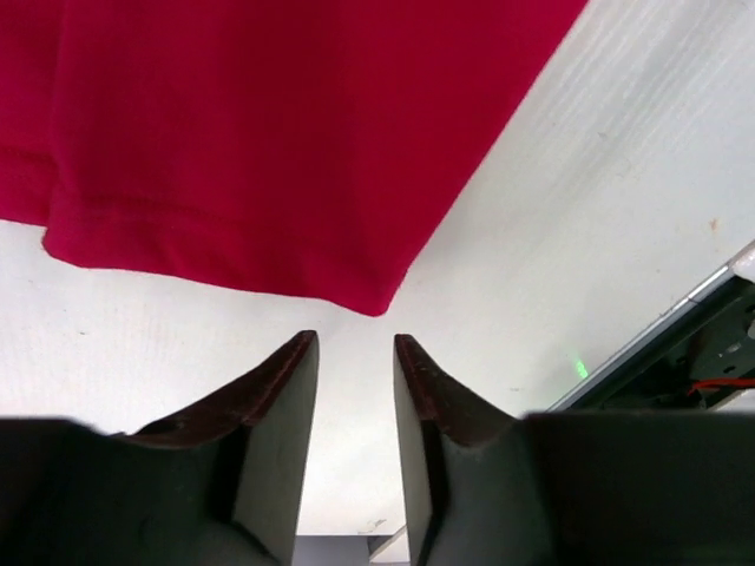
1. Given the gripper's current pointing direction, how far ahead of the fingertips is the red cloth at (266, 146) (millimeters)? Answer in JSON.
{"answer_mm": 30}
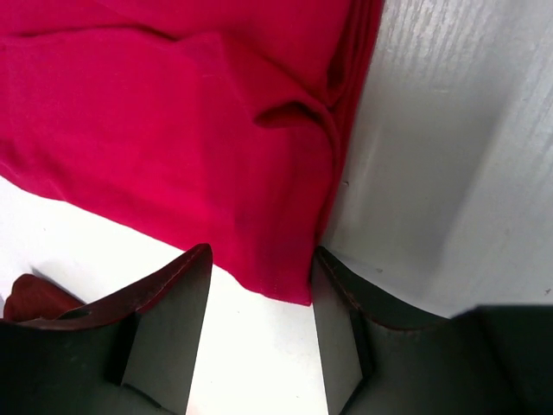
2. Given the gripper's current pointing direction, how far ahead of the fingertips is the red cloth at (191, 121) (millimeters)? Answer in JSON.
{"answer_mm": 42}
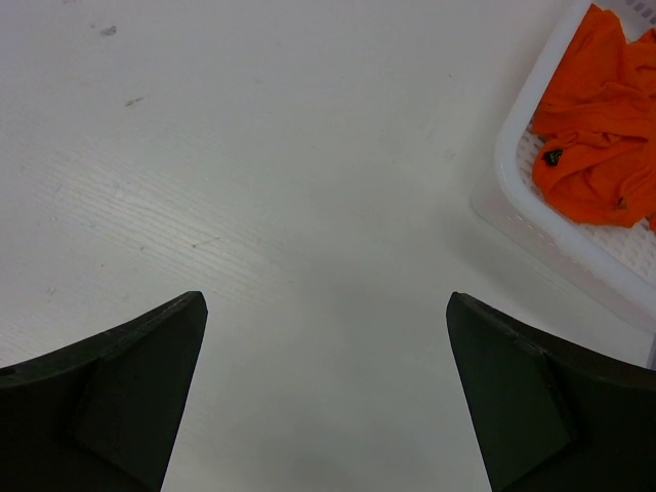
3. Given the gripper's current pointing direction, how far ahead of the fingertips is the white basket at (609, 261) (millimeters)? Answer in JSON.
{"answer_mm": 65}
